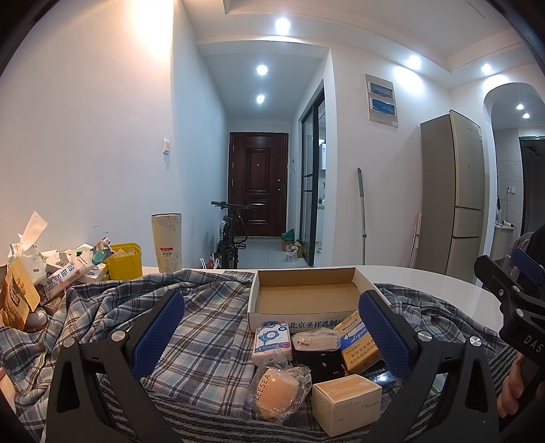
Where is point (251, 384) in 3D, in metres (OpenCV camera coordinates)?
(-0.024, 0.176, 0.190)

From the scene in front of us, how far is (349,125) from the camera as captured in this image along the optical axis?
1.491 m

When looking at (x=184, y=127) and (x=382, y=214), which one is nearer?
(x=184, y=127)

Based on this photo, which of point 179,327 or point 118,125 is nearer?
point 179,327

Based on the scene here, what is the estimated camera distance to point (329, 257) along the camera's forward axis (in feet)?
5.705

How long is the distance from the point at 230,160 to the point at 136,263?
156.51 inches

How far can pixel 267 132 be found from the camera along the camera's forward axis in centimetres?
399.2

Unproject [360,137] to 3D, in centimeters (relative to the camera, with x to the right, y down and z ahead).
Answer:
(73.3, -77.2, 151.1)

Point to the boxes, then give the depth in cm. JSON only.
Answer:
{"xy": [346, 397], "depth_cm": 12.6}

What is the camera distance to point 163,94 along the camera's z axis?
3.308ft

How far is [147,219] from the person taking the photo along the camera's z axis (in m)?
1.057

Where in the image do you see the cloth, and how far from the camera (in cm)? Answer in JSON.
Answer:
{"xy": [204, 340], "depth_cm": 27.6}

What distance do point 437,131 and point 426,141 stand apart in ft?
0.626

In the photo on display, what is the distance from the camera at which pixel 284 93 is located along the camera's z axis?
260.1cm

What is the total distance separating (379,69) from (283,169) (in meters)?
2.929

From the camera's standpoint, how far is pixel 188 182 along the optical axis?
176.8 centimetres

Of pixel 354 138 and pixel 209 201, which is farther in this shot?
pixel 209 201

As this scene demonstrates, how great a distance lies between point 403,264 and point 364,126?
132.9 cm

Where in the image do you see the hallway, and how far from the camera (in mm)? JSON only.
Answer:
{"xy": [258, 112], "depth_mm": 3508}

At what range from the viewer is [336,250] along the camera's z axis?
1648mm
